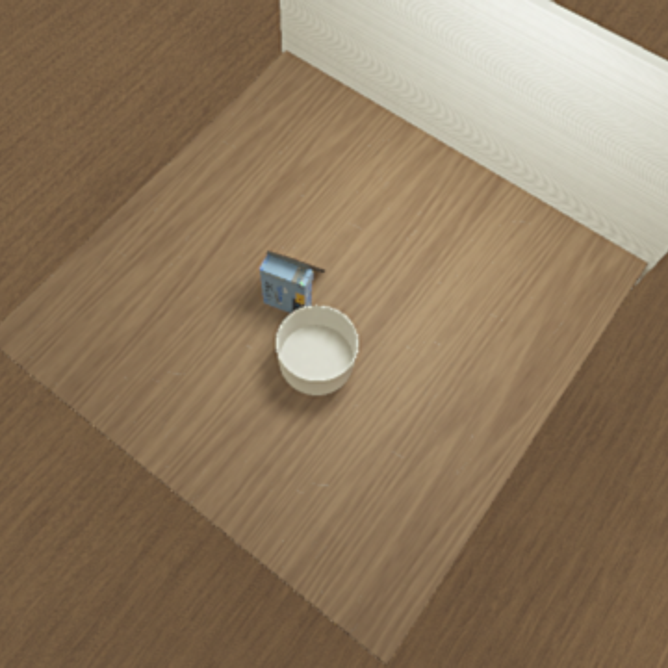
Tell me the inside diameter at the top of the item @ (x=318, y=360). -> around 133 mm
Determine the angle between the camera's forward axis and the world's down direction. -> around 24 degrees
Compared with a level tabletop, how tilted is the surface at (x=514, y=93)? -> around 90 degrees
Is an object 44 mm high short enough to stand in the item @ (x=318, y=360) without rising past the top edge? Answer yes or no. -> yes
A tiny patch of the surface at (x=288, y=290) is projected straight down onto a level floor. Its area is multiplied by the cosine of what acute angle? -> around 89 degrees
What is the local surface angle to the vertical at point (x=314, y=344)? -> around 90 degrees
